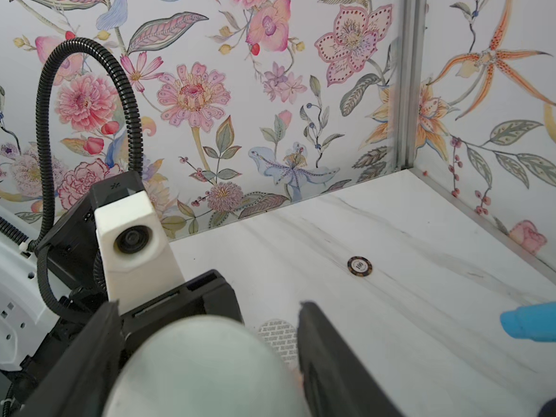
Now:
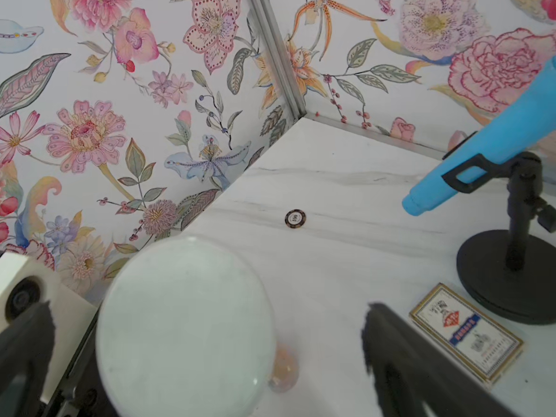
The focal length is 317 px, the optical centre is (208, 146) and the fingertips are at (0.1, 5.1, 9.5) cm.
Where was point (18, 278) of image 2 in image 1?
[141, 221]
